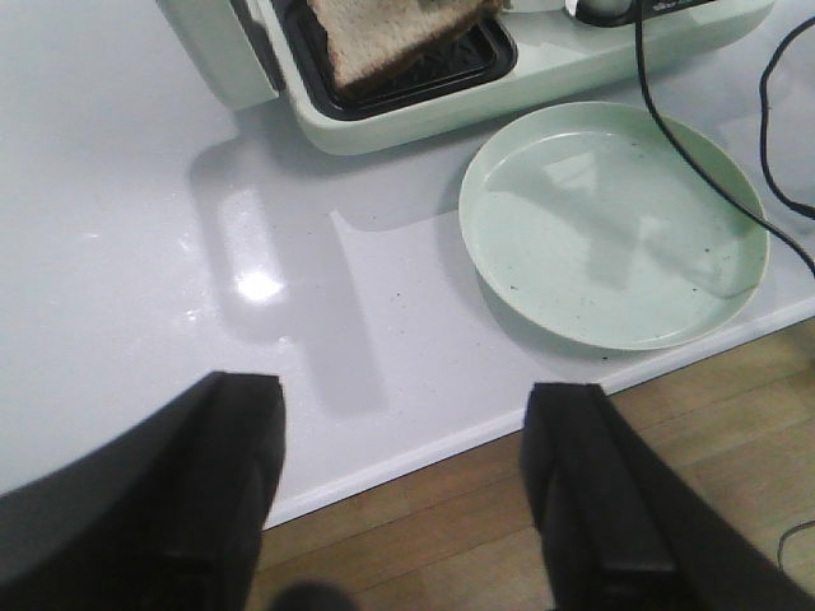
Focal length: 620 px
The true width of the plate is 18.1 cm.
